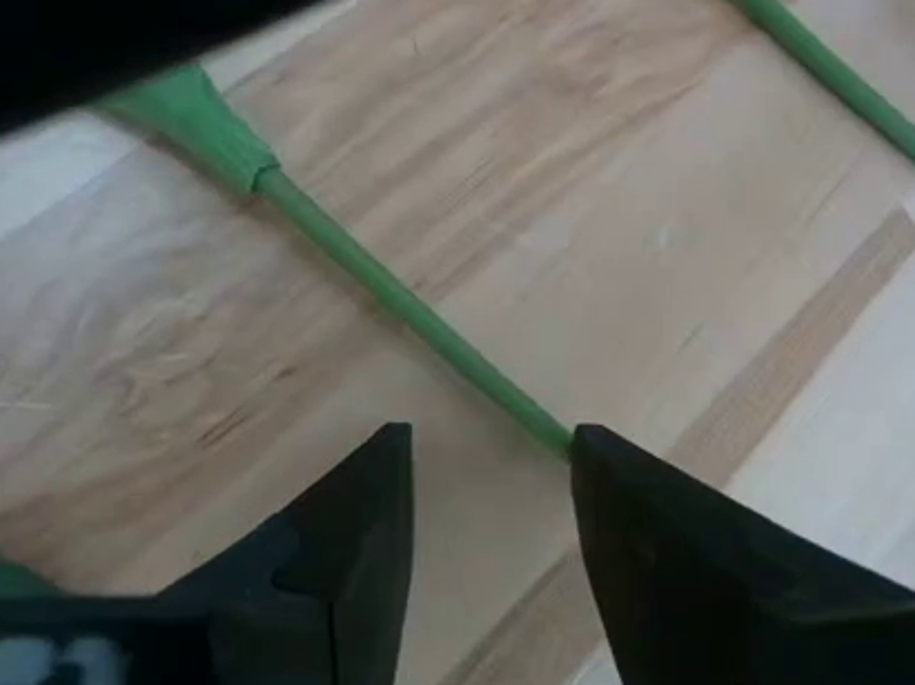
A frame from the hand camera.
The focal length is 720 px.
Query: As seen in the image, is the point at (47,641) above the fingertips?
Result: No.
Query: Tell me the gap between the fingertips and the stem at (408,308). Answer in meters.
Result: 0.027 m.
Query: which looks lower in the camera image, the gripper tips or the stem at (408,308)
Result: The gripper tips.
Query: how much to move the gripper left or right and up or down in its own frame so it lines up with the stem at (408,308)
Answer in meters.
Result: Left by 0.014 m, then up by 0.020 m.
